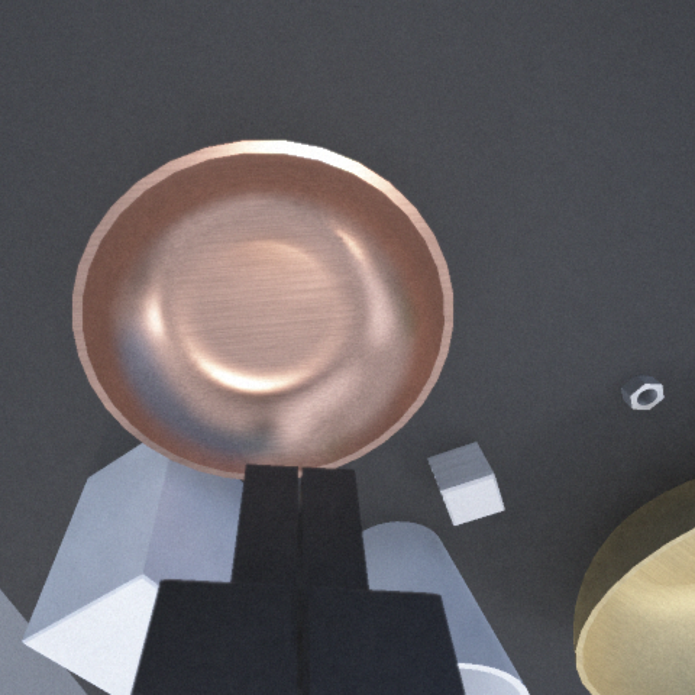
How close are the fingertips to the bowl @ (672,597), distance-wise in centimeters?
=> The gap from the gripper tips to the bowl @ (672,597) is around 29.2 cm.
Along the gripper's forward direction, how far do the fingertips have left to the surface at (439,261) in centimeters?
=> In the gripper's forward direction, the gap from the tips to the surface at (439,261) measures 7.1 cm.
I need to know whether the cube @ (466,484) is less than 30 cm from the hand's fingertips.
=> yes
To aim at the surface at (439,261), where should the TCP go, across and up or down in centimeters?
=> Getting the TCP in line with the surface at (439,261) takes 4.3 cm right and 3.0 cm up.
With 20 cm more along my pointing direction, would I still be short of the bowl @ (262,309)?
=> no
